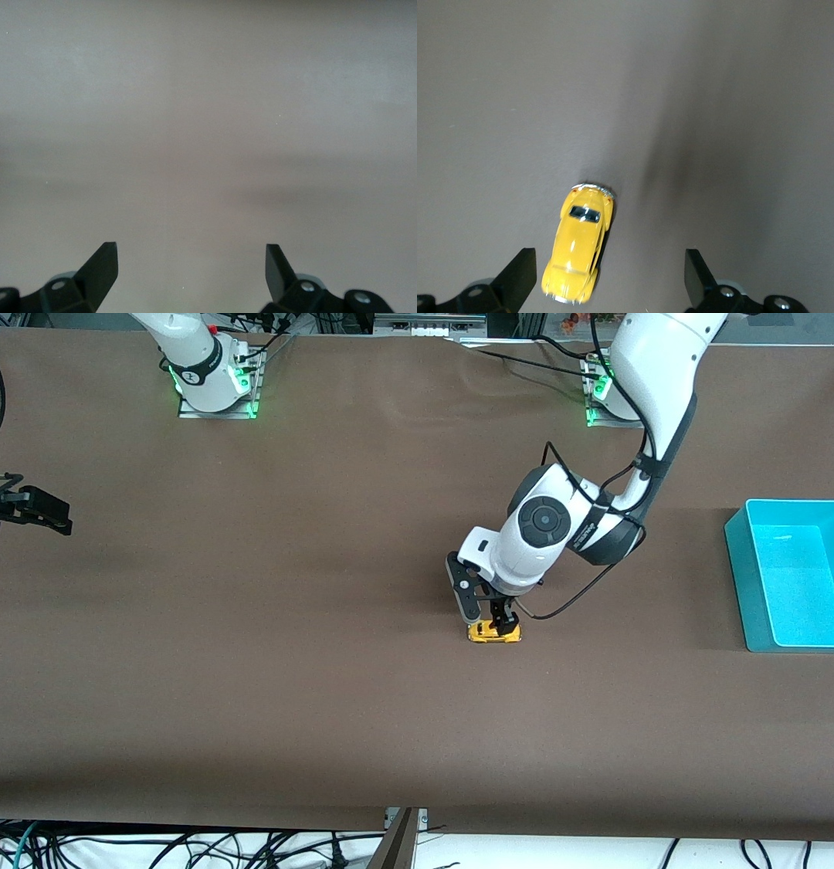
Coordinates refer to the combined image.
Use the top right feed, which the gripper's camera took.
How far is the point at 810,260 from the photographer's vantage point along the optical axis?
0.251m

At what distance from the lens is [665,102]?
25.0 cm

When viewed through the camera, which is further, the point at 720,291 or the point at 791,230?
the point at 791,230

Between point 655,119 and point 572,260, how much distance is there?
149mm

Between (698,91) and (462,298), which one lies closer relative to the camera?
(462,298)

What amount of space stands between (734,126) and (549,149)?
0.606 feet

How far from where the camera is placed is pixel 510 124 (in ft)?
0.812

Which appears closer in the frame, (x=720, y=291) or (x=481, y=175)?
(x=720, y=291)

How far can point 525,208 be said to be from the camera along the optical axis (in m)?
0.247

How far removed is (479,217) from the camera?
0.246m

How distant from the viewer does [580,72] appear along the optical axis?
24.9cm

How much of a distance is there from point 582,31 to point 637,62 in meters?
0.063

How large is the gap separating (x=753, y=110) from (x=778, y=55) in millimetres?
62

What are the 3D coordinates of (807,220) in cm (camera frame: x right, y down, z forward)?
(18.1, 6.2, 25.1)

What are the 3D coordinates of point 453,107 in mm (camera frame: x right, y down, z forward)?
(-172, -51, 247)

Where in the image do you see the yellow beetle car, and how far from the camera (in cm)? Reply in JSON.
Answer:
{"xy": [577, 244], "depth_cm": 21.0}

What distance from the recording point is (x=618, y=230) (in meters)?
0.248

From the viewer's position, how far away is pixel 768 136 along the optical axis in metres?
0.251
